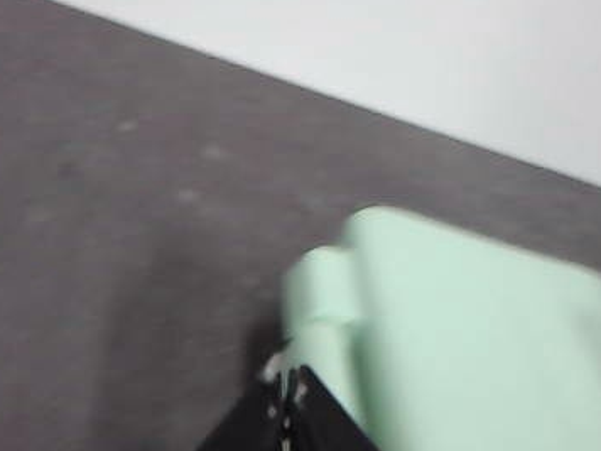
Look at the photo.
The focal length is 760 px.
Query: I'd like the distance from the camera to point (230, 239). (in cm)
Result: 47 centimeters
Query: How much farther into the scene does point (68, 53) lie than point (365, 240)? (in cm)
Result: 26 centimeters
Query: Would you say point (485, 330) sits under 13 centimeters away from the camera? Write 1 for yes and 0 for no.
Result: 0
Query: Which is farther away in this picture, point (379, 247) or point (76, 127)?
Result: Point (76, 127)
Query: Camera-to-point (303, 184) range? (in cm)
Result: 57 centimeters
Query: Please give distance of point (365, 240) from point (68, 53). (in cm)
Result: 36 centimeters
